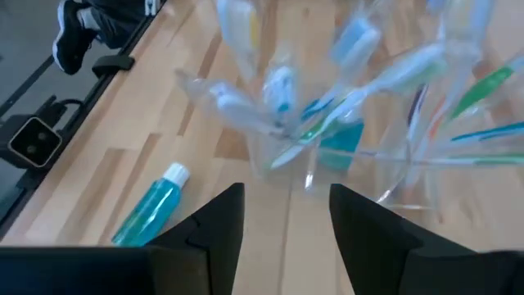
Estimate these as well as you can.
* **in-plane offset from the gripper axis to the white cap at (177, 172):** left 9.6 centimetres, then down 6.0 centimetres
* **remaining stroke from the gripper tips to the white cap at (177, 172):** 14.4 centimetres
